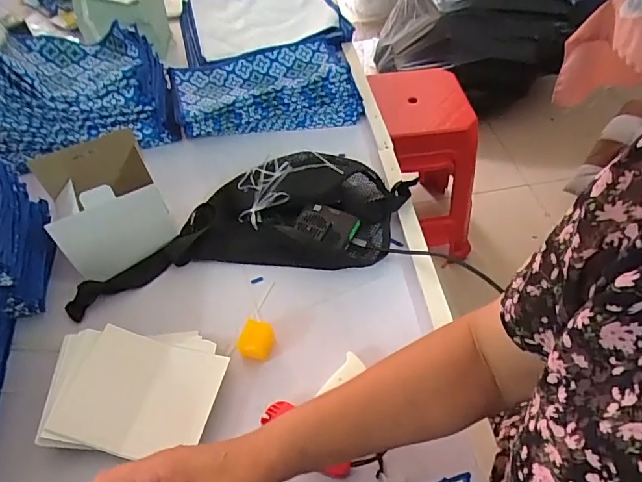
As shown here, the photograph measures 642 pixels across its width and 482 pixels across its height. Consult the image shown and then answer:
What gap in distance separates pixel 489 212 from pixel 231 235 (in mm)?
1181

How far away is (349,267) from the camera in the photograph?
0.60 metres

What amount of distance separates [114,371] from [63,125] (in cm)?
40.7

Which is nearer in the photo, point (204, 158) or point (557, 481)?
point (557, 481)

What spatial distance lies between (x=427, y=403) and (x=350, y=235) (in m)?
0.29

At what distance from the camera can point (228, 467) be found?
1.086ft

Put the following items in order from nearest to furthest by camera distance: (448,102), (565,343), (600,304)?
(600,304), (565,343), (448,102)

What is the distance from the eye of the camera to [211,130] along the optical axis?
2.492 ft

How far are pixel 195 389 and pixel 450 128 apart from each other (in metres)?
0.89

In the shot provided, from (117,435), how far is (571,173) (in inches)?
64.08

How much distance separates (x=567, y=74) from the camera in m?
1.25

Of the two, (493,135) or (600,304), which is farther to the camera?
(493,135)

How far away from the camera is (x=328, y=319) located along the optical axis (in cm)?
57.7

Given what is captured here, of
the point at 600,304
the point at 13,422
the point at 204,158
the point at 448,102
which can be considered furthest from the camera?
the point at 448,102

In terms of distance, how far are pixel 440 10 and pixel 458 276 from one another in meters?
0.93

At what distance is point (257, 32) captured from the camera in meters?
0.97

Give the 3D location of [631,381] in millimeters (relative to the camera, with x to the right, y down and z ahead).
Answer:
(143, 65, 217)

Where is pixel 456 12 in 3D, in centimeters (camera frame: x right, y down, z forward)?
(45.9, -77.2, 159.0)

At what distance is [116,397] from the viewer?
49.4 cm

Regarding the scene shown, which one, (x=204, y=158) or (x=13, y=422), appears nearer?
(x=13, y=422)

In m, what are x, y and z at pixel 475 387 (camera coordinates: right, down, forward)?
(0.124, 0.118, 0.378)

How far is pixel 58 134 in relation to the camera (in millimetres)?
713

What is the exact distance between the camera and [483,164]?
65.72 inches
